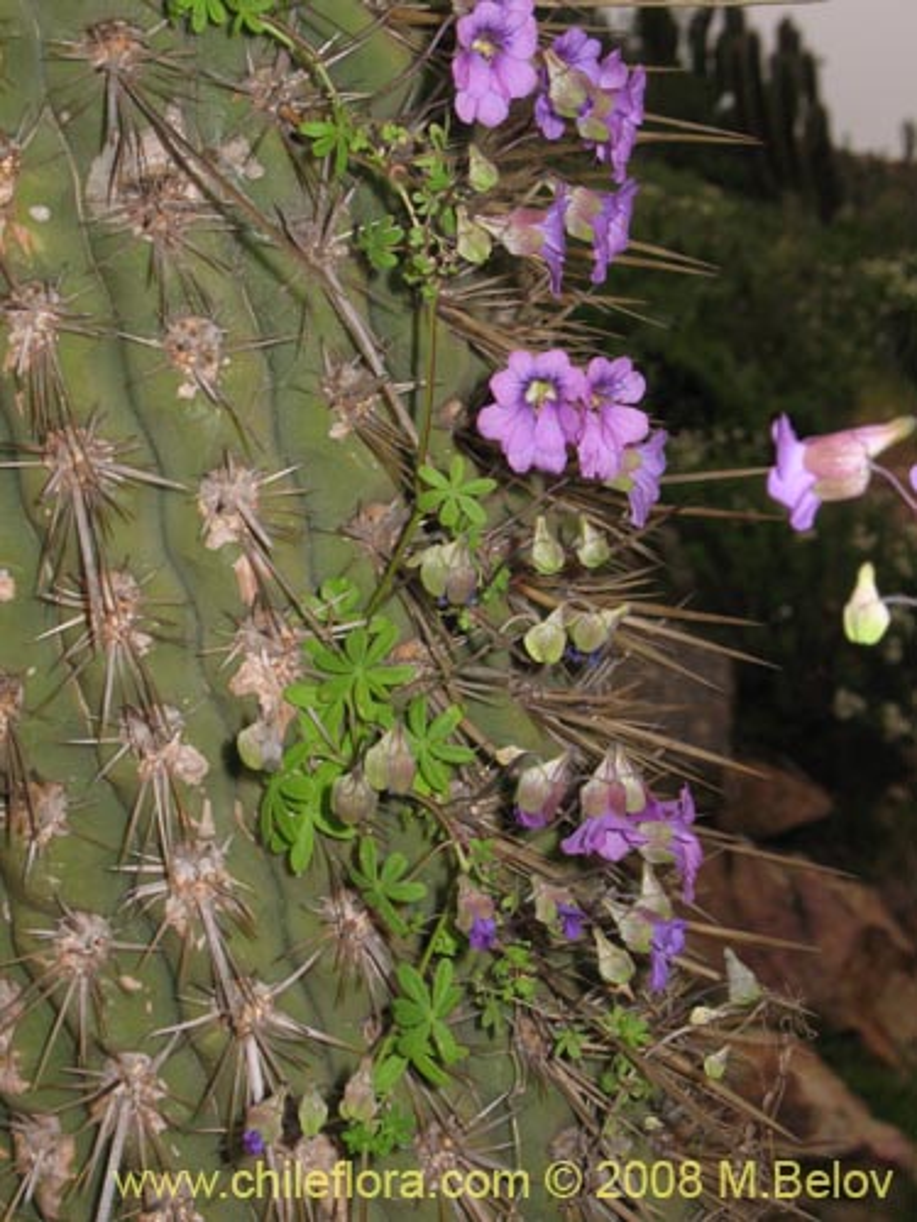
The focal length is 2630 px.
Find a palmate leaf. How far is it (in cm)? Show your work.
Pixel: (353, 675)
Opposite edges: (299, 707), (397, 639)
Size in pixels = sqrt((397 - 299)**2 + (707 - 639)**2) = 119 px
Physical size ~ 2.5 cm
Depth = focal length * physical size / size in pixels = 2630 * 2.5 / 119 = 55.3 cm
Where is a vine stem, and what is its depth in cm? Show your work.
Pixel: (416, 468)
Opposite edges: (370, 617), (436, 292)
Size in pixels = sqrt((436 - 370)**2 + (617 - 292)**2) = 332 px
Physical size ~ 7.1 cm
Depth = focal length * physical size / size in pixels = 2630 * 7.1 / 332 = 56.2 cm
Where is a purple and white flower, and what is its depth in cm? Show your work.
Pixel: (534, 411)
Opposite edges: (524, 472), (544, 353)
Size in pixels = sqrt((544 - 524)**2 + (472 - 353)**2) = 121 px
Physical size ~ 2.6 cm
Depth = focal length * physical size / size in pixels = 2630 * 2.6 / 121 = 56.5 cm
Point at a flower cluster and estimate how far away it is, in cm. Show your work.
Pixel: (553, 81)
Opposite edges: (458, 35), (639, 125)
Size in pixels = sqrt((639 - 458)**2 + (125 - 35)**2) = 202 px
Physical size ~ 4.4 cm
Depth = focal length * physical size / size in pixels = 2630 * 4.4 / 202 = 57.3 cm
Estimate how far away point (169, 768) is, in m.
0.565
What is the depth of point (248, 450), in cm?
56.2
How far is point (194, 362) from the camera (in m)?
0.553
